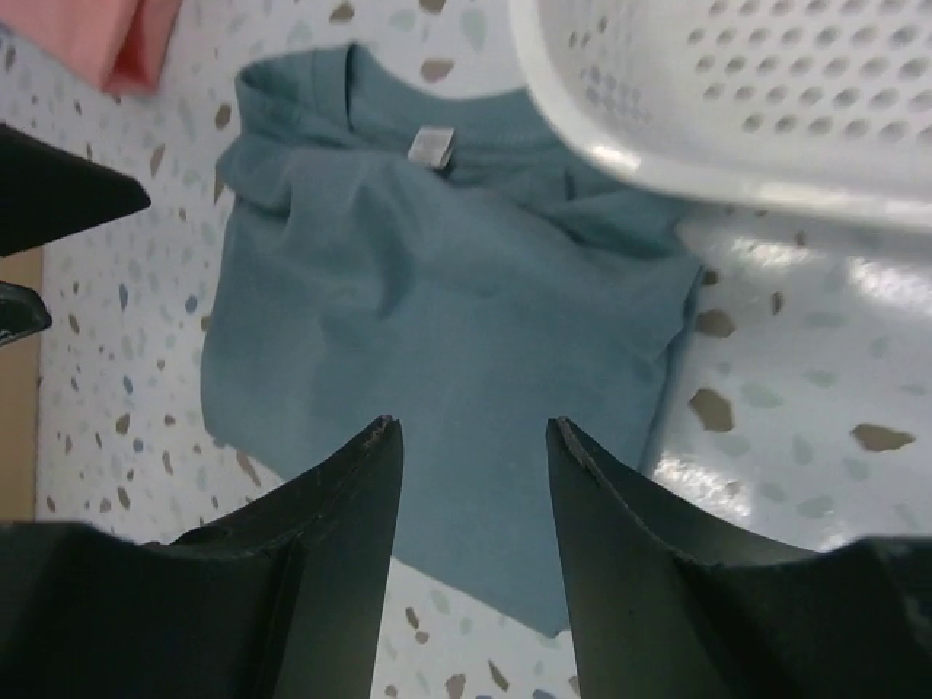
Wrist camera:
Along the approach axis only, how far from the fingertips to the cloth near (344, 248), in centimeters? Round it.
13
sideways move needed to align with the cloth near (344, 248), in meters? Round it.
left: 0.06
